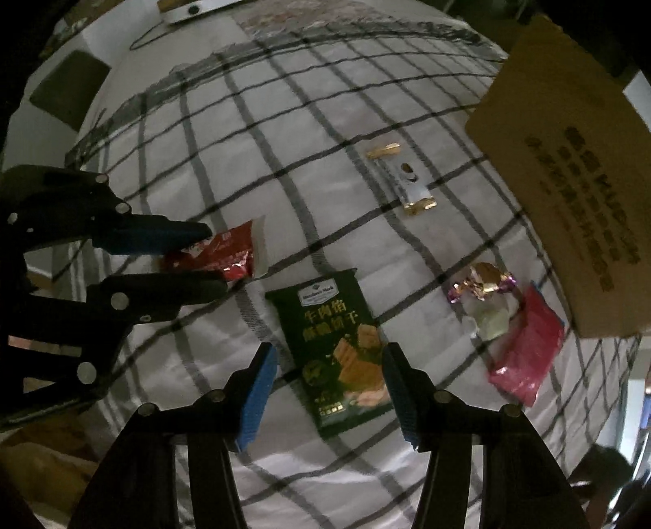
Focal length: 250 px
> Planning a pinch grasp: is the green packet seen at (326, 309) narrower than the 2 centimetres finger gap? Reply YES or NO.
NO
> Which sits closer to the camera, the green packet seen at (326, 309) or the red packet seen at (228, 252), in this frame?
The red packet.
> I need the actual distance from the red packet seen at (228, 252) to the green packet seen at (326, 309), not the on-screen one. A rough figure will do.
~6 centimetres
